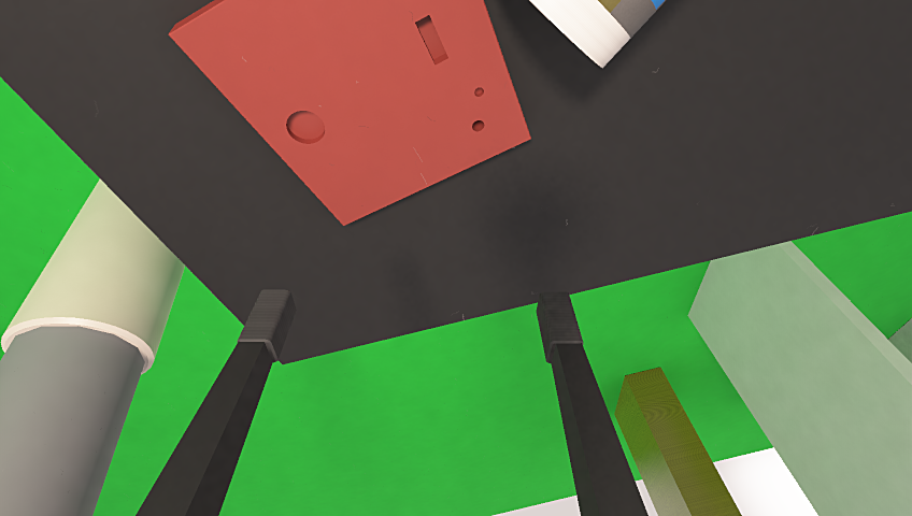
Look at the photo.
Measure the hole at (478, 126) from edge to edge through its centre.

0.7 cm

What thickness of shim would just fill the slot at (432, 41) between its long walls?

0.7 cm

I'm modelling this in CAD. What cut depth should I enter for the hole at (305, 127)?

0.5 cm

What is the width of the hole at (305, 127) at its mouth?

1.9 cm

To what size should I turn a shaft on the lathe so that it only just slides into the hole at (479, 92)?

0.5 cm

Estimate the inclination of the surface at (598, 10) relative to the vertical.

86 degrees

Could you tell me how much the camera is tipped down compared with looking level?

42 degrees

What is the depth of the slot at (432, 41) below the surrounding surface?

0.7 cm

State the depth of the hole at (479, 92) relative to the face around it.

0.3 cm

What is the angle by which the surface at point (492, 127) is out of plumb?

90 degrees

